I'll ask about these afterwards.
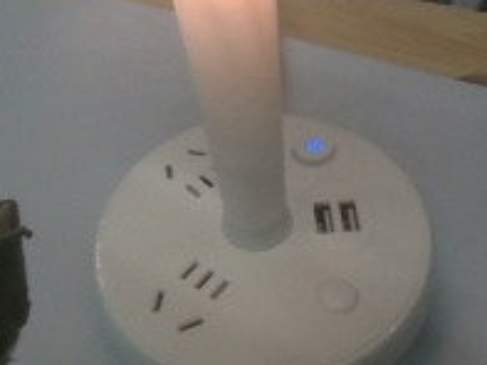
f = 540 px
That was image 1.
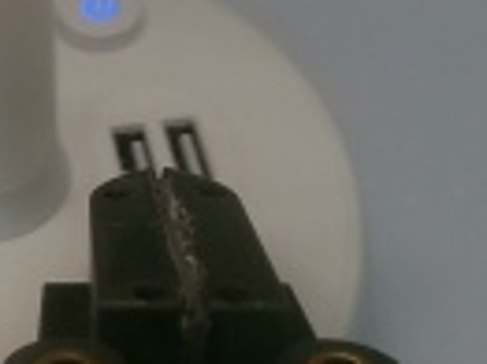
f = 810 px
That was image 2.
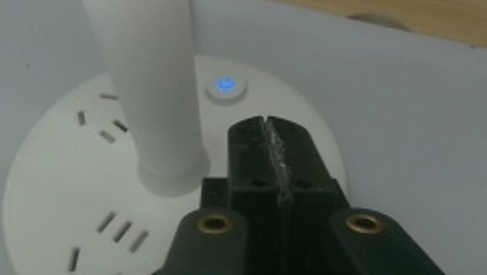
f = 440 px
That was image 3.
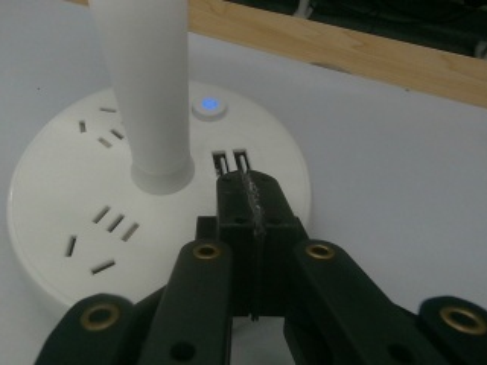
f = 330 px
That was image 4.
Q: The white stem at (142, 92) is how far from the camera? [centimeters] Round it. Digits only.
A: 9
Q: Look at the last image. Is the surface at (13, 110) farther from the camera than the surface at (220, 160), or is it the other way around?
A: surface at (13, 110)
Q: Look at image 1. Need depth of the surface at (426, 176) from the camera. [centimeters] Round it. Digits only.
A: 23
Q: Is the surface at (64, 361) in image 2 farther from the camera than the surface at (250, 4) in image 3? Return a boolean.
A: false
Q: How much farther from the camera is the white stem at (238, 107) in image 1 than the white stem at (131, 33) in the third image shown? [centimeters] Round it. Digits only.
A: 4
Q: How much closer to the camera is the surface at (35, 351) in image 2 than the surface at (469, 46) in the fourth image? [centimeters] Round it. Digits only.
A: 151
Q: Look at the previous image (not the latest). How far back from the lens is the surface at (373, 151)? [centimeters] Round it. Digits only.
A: 19
